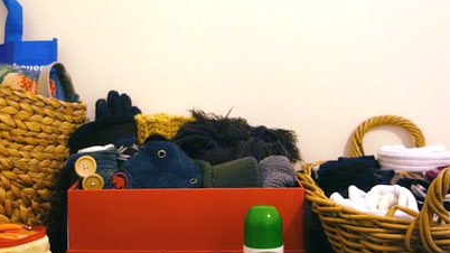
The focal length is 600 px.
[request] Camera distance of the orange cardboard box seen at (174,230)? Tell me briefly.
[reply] The depth of the orange cardboard box seen at (174,230) is 0.847 m.
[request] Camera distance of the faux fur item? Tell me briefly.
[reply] The depth of the faux fur item is 0.980 m.
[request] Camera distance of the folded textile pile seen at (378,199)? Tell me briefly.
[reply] The depth of the folded textile pile seen at (378,199) is 0.815 m.
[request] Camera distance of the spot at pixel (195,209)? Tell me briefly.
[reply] The depth of the spot at pixel (195,209) is 0.839 m.
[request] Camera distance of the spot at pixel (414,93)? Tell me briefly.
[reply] The depth of the spot at pixel (414,93) is 1.072 m.
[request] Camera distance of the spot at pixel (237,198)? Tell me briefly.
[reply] The depth of the spot at pixel (237,198) is 0.834 m.
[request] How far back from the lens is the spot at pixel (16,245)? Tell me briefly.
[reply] The distance from the camera to the spot at pixel (16,245) is 0.810 m.
